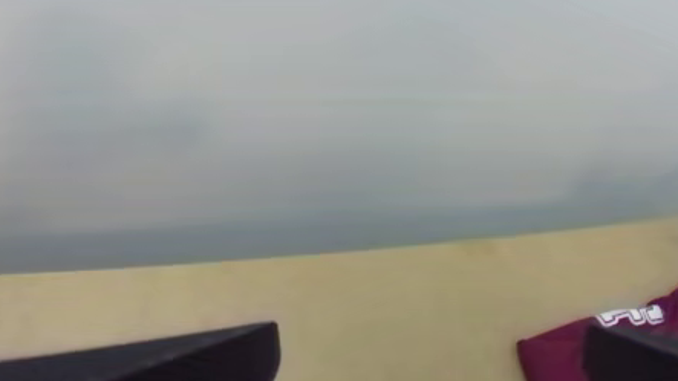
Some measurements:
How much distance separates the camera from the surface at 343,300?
Roughly 475 millimetres.
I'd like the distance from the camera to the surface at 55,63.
Roughly 445 millimetres.
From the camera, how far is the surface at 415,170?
Roughly 640 millimetres.
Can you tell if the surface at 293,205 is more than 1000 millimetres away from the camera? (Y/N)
N.
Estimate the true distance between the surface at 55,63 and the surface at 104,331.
Roughly 249 millimetres.
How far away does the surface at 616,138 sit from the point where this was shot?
Roughly 682 millimetres.
